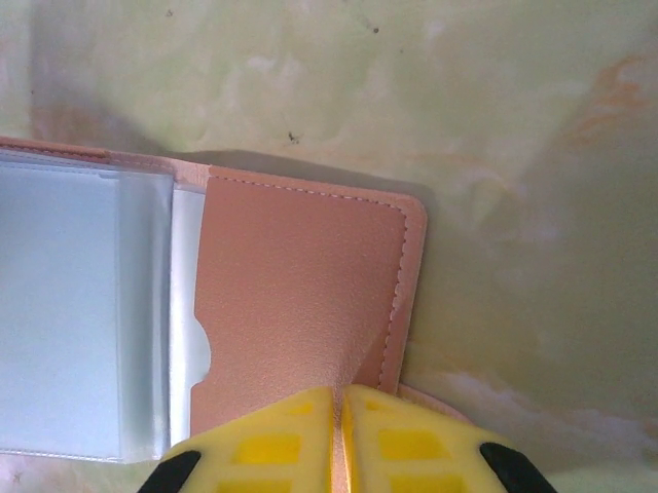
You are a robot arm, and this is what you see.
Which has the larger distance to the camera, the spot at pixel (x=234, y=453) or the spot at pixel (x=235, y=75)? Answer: the spot at pixel (x=235, y=75)
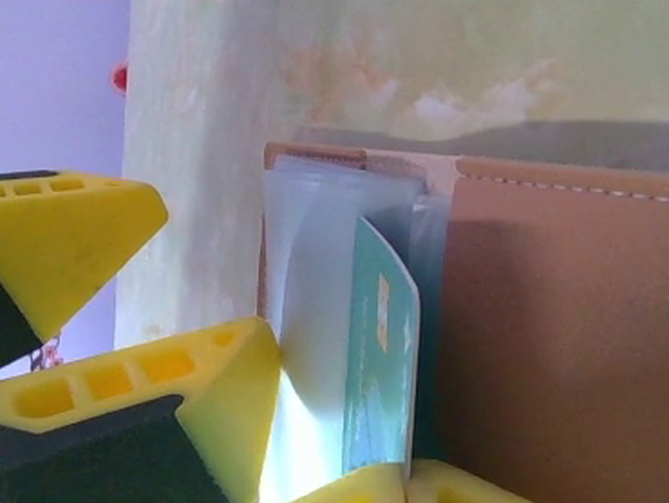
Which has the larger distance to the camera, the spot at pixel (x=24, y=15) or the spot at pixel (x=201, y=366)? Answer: the spot at pixel (x=24, y=15)
